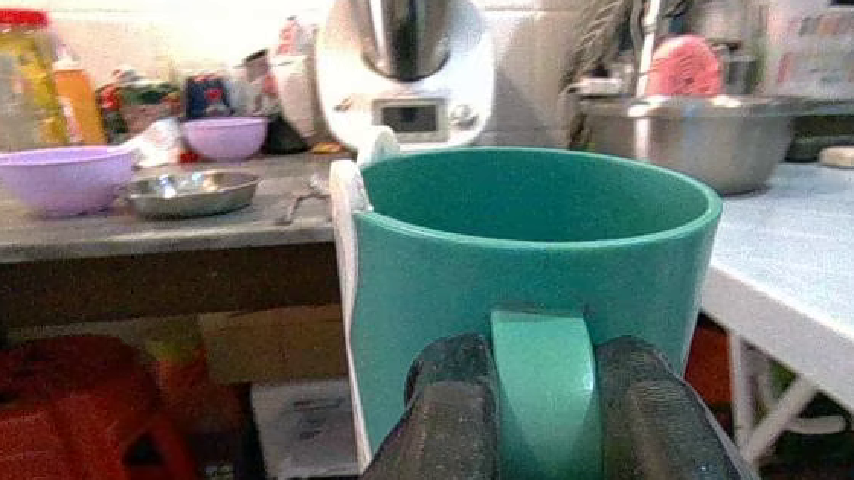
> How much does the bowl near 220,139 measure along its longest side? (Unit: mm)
Somewhere around 125 millimeters.
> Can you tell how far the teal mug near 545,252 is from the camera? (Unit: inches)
Its depth is about 3.7 inches.
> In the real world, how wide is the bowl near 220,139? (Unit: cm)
6.9 centimeters wide.
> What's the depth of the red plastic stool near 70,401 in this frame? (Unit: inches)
Roughly 33.5 inches from the viewpoint.
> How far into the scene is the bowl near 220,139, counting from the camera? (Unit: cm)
103.0 centimeters.
